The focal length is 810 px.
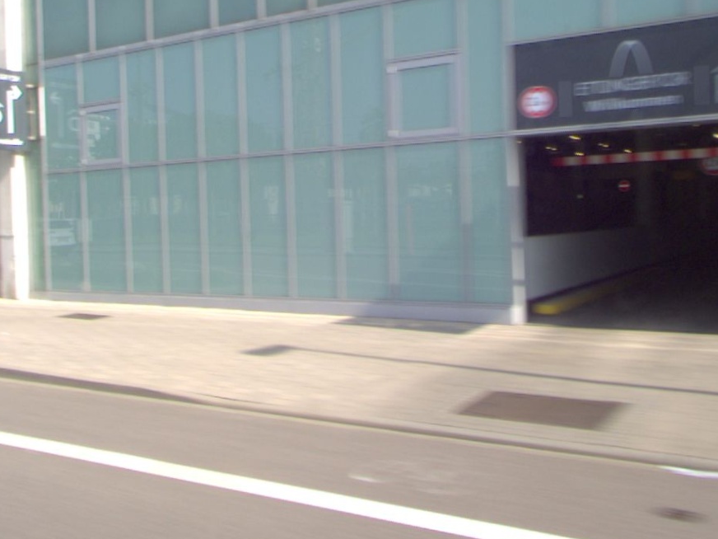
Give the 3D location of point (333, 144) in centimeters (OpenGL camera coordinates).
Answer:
(-39, 186, -1246)

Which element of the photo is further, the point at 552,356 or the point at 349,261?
the point at 349,261

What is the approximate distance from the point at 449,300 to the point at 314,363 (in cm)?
309

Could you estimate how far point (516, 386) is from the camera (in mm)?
7879

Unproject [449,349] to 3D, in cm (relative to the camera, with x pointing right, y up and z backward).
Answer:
(107, -91, -971)

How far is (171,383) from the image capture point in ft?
27.4

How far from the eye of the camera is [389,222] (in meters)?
12.1

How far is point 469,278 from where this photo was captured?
11448 millimetres

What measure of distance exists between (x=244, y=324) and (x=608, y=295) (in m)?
6.94

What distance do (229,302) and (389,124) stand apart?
161 inches

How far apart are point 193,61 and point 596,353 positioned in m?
8.45

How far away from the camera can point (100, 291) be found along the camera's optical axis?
50.4 feet

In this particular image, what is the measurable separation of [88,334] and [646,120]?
807cm

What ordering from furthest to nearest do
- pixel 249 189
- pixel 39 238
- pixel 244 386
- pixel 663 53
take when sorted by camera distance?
pixel 39 238, pixel 249 189, pixel 663 53, pixel 244 386

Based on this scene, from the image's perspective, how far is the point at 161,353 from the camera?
1000 centimetres

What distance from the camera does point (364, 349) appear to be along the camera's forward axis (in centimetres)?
991

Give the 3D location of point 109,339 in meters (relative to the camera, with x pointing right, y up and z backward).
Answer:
(-3.39, -0.92, -10.93)

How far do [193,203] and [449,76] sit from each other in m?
5.11

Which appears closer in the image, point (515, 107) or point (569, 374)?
point (569, 374)

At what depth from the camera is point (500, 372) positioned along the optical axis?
850 cm

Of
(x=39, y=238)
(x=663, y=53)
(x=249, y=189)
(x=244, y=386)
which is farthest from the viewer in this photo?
(x=39, y=238)

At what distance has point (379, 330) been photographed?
36.6 feet

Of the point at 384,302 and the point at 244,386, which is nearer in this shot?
the point at 244,386
